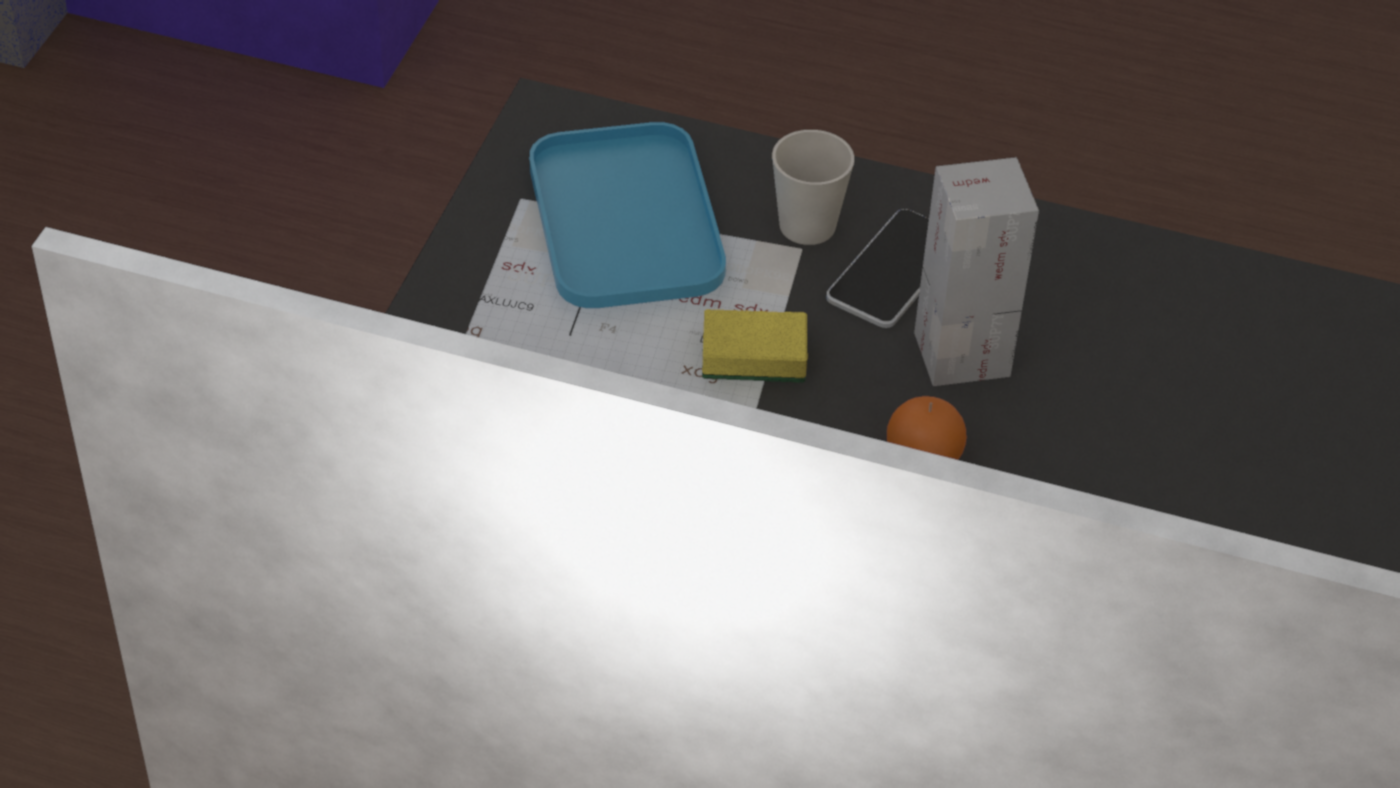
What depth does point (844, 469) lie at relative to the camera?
1.679 m

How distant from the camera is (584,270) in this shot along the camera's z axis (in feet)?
8.414

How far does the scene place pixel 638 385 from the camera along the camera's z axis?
1.706 meters

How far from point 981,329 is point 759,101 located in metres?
1.348

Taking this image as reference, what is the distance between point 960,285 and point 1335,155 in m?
1.473

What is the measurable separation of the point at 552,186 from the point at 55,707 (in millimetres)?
875

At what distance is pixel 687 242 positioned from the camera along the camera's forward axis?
2.596 metres

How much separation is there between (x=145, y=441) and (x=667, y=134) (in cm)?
93.9

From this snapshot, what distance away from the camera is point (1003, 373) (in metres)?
2.482

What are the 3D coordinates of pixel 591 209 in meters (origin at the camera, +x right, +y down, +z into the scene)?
(-0.110, -0.187, 2.625)

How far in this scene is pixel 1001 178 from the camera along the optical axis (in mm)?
2355

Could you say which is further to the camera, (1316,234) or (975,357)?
(1316,234)

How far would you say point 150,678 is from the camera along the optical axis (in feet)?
6.977

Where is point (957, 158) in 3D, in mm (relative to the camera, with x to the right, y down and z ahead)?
(362, -331, 3646)

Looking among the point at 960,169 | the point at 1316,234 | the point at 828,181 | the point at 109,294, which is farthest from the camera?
the point at 1316,234

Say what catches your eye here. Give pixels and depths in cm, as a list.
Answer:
- box (975, 270): 236.9 cm
- tray (626, 215): 262.0 cm

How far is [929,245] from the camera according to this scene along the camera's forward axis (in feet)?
7.950
